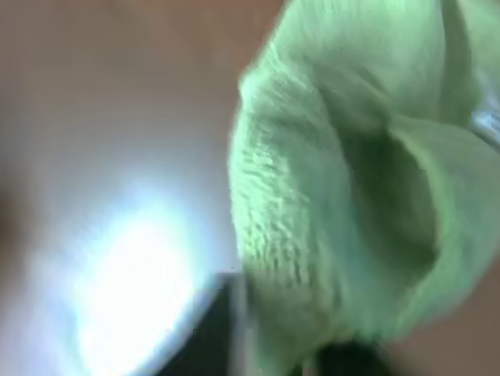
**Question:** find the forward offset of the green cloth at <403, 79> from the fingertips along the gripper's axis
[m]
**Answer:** 0.182

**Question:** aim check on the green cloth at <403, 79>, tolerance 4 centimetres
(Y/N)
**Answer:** N

